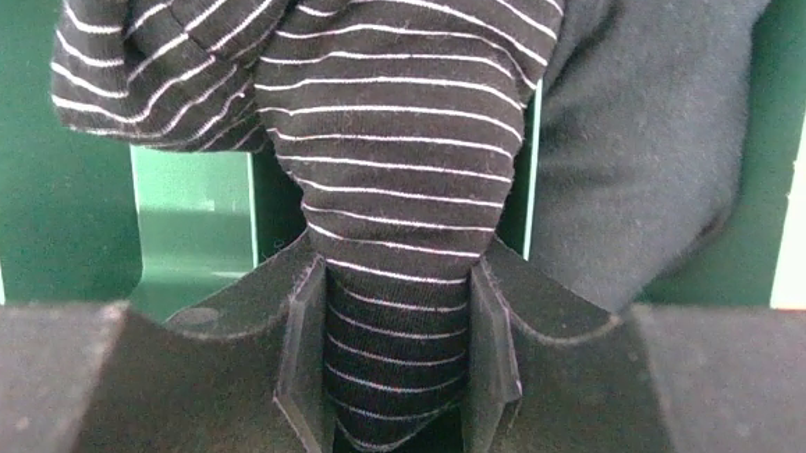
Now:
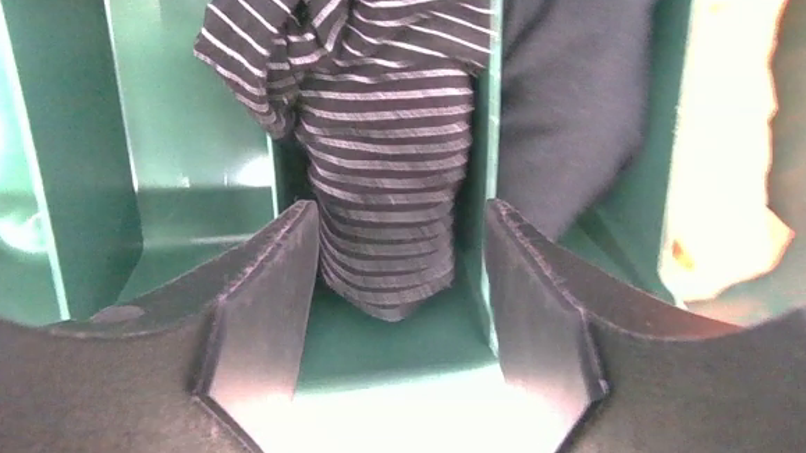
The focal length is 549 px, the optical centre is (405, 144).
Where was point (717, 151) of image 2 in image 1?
out of view
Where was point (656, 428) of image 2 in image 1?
on the gripper
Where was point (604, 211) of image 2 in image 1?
[679, 285]
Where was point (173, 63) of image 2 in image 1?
hidden
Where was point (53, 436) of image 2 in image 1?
on the gripper
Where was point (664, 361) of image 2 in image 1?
on the gripper
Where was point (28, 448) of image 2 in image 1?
on the gripper
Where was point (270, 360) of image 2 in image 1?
on the gripper
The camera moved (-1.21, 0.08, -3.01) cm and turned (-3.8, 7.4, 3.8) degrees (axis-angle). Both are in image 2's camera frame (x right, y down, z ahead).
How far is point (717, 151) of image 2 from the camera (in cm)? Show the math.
In image 1: out of view, so can't triangulate
Estimated depth ≈ 17.3 cm
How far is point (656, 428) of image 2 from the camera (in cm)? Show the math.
In image 1: it moves with the camera, so can't triangulate
Estimated depth ≈ 4.7 cm
